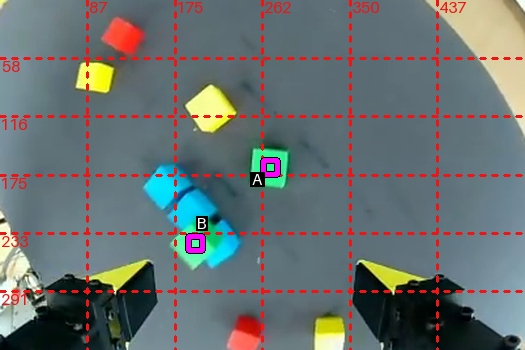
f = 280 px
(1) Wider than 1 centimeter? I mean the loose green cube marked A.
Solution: yes
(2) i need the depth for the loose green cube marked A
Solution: The camera is separated from the loose green cube marked A by 23.7 centimeters.
